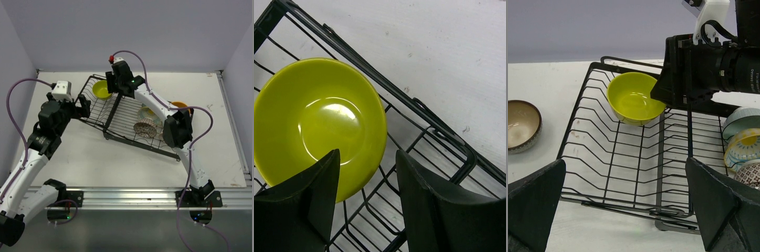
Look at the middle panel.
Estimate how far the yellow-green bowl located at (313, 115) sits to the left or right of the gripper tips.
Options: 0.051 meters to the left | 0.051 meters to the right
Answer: 0.051 meters to the left
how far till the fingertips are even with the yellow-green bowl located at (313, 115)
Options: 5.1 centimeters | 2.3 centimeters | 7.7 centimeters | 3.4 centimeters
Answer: 5.1 centimeters
